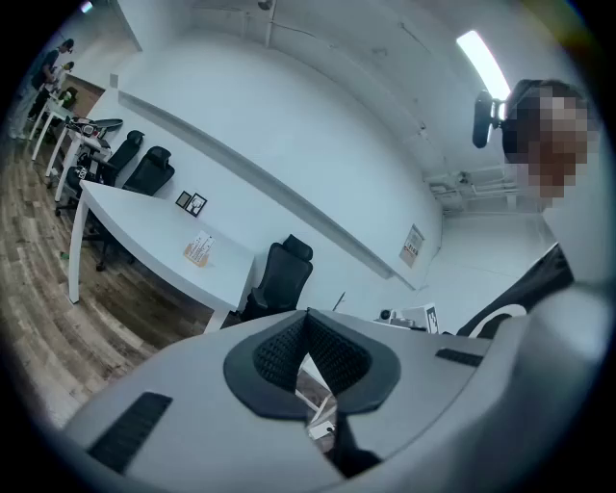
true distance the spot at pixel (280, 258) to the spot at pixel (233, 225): 22.6 in
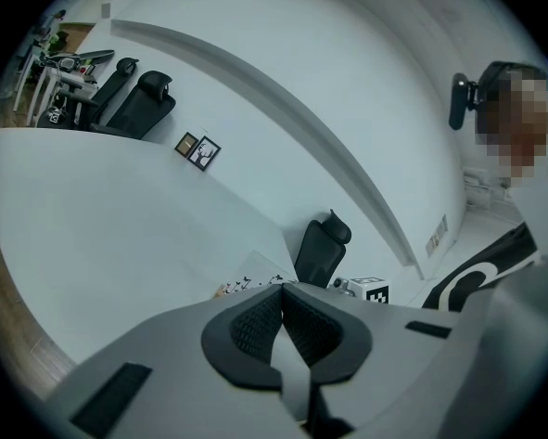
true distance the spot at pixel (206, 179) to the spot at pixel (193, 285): 29.4 in
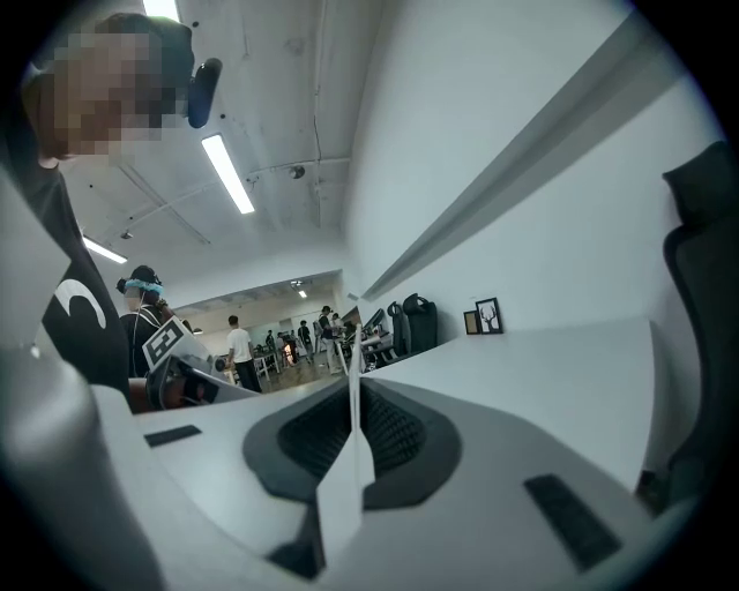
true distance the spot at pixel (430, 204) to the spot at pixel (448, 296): 26.0 in
